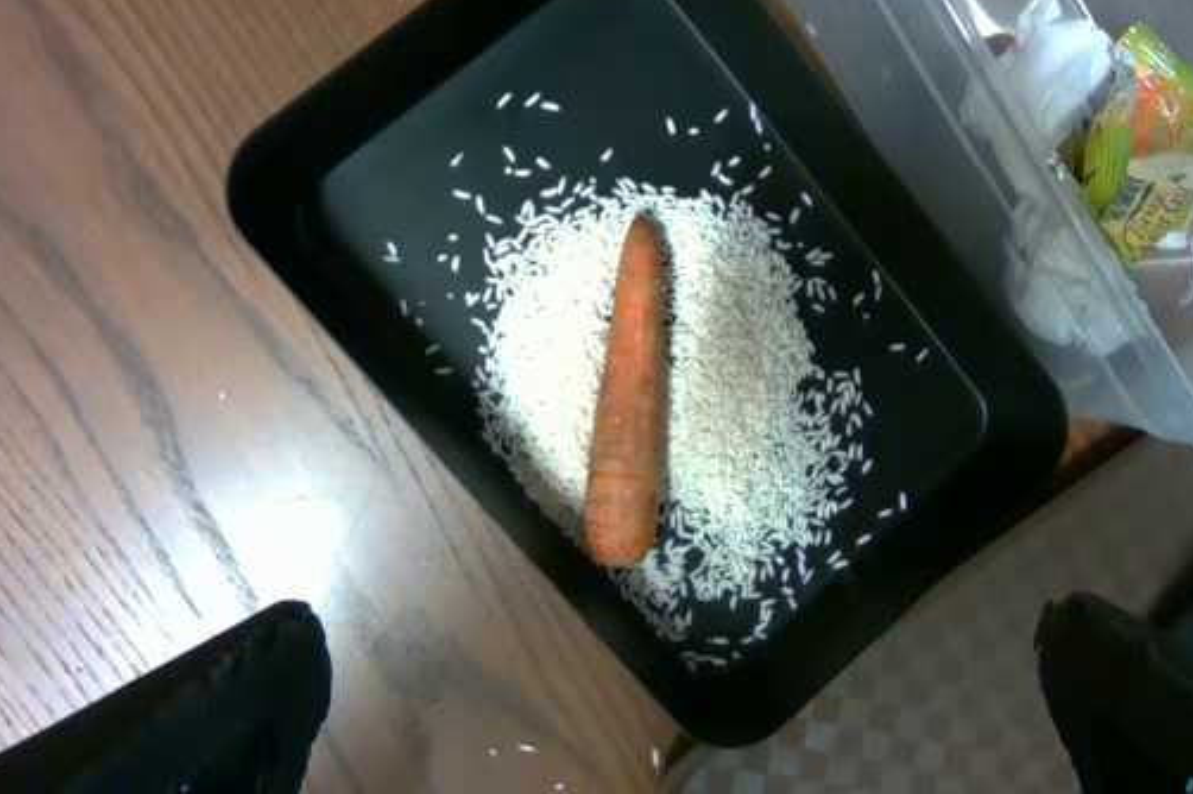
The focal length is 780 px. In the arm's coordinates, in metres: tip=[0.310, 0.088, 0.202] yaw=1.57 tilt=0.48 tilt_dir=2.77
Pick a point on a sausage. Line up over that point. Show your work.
Sausage: pixel (628, 391)
Spot straight below the gripper: (576, 448)
Gap right in the image: about 0.017 m
Gap up in the image: about 0.023 m
Image right, in the arm's axes = (cos(yaw), sin(yaw)) = (cos(1.57), sin(1.57)) = (0.001, 1.000)
Image up, in the arm's axes = (-sin(yaw), cos(yaw)) = (-1.000, 0.001)
Move = gap right * image right + gap up * image up = 0.017 * (0.001, 1.000) + 0.023 * (-1.000, 0.001) = (-0.023, 0.017) m
New position = tip + move = (0.310, 0.088) + (-0.023, 0.017) = (0.287, 0.105) m
Length of the move = sqrt((-0.023)^2 + 0.017^2) = 0.029 m
Lined up already (within 0.02 m)? 0.029 >= 0.02, so no
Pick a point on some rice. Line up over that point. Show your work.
Rice: pixel (721, 391)
Spot straight below the gripper: (576, 448)
Gap right in the image: about 0.057 m
Gap up in the image: about 0.022 m
Image right, in the arm's axes = (cos(yaw), sin(yaw)) = (cos(1.57), sin(1.57)) = (0.001, 1.000)
Image up, in the arm's axes = (-sin(yaw), cos(yaw)) = (-1.000, 0.001)
Move = gap right * image right + gap up * image up = 0.057 * (0.001, 1.000) + 0.022 * (-1.000, 0.001) = (-0.022, 0.057) m
New position = tip + move = (0.310, 0.088) + (-0.022, 0.057) = (0.288, 0.145) m
Length of the move = sqrt((-0.022)^2 + 0.057^2) = 0.061 m
Lined up already (within 0.02 m)? 0.061 >= 0.02, so no
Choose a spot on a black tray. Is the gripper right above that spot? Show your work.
Black tray: pixel (293, 153)
Spot straight below the gripper: (576, 448)
Gap right in the image: about -0.098 m
Gap up in the image: about 0.104 m
Image right, in the arm's axes = (cos(yaw), sin(yaw)) = (cos(1.57), sin(1.57)) = (0.001, 1.000)
Image up, in the arm's axes = (-sin(yaw), cos(yaw)) = (-1.000, 0.001)
Move = gap right * image right + gap up * image up = -0.098 * (0.001, 1.000) + 0.104 * (-1.000, 0.001) = (-0.104, -0.098) m
New position = tip + move = (0.310, 0.088) + (-0.104, -0.098) = (0.206, -0.010) m
Length of the move = sqrt((-0.104)^2 + (-0.098)^2) = 0.143 m
Lined up (within 0.02 m)? 0.143 >= 0.02, so no
